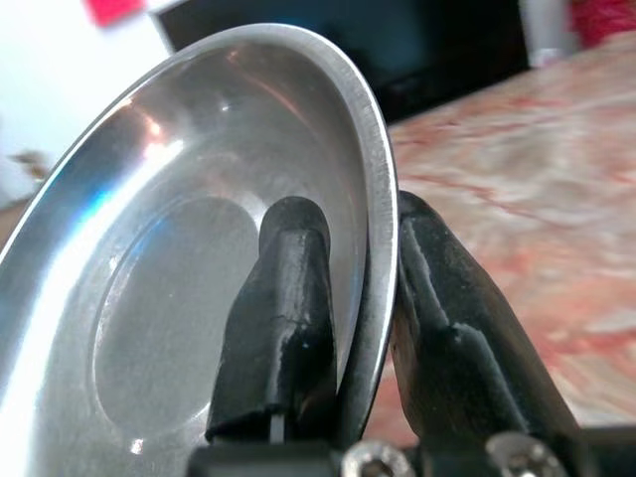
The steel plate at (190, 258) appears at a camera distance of 160 millimetres.
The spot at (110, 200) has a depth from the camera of 195 millimetres.
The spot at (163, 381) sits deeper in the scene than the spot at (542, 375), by 70 millimetres.
